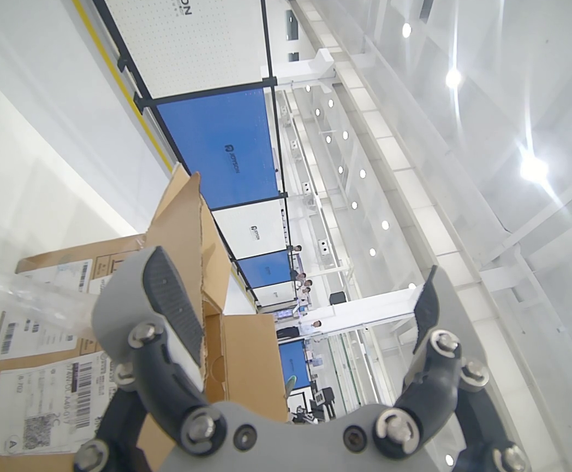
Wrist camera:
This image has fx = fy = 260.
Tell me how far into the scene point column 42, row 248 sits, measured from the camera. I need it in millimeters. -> Its depth is about 348 mm.
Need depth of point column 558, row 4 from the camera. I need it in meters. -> Its depth is about 2.779 m.
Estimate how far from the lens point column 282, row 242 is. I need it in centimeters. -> Its depth is about 432.7 cm.
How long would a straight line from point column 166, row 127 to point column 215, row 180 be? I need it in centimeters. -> Just about 76.1 cm.
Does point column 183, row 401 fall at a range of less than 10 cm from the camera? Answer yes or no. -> Yes.
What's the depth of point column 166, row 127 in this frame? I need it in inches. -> Depth: 98.9 in.
